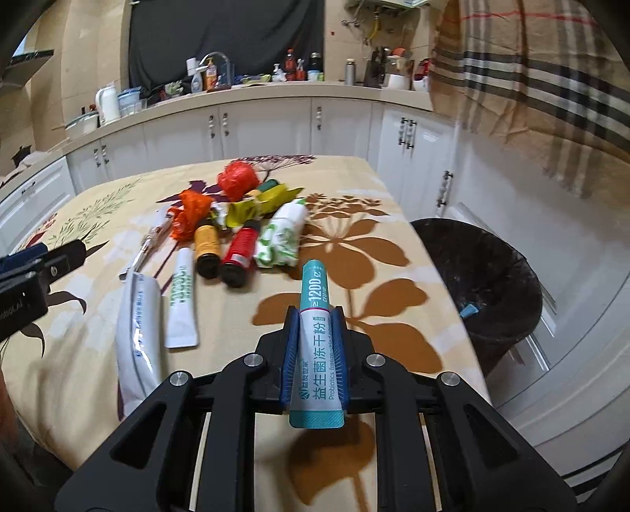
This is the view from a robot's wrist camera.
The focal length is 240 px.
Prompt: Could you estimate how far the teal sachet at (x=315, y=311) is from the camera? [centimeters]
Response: 11.3 cm.

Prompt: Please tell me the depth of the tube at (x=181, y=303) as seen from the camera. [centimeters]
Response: 15.6 cm.

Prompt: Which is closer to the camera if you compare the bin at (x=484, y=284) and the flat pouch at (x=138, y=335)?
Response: The flat pouch.

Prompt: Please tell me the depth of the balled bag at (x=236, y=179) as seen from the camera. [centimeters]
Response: 26.9 cm.

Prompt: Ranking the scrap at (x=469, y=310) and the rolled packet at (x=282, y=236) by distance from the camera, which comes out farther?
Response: The scrap.

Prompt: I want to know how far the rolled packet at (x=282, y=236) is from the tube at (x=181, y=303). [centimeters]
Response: 9.6 cm.

